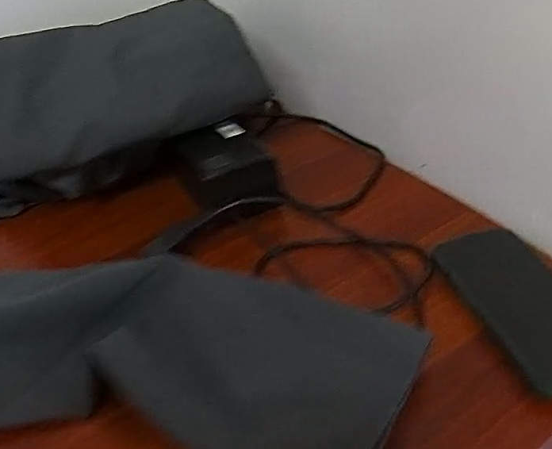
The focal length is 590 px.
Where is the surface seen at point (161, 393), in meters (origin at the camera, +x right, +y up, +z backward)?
(-0.068, -0.100, -0.337)

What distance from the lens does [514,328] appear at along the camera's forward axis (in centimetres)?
36.7

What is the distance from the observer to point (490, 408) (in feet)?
1.098

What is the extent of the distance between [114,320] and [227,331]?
82 millimetres

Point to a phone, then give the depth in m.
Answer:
(529, 311), 0.379 m

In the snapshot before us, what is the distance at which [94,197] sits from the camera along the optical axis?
583 millimetres

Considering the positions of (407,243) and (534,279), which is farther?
(407,243)

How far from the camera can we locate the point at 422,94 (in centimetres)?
51.7

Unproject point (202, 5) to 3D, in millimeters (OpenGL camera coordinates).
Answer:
(-70, 233, -590)

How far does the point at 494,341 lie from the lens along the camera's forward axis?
37.8 centimetres

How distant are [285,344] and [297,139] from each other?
0.325 m

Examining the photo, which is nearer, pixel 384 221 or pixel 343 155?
pixel 384 221

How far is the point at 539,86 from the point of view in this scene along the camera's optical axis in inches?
16.21

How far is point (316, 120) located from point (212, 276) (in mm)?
314

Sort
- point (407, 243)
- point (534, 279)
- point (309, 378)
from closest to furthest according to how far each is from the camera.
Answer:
point (309, 378) → point (534, 279) → point (407, 243)

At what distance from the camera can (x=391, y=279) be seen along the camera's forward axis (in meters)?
0.435

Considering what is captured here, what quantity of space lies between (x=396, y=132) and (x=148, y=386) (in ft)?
1.154

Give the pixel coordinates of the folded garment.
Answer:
[113,89]

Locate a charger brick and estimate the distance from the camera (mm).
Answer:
(228, 168), 492 mm

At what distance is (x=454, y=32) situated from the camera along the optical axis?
17.95 inches
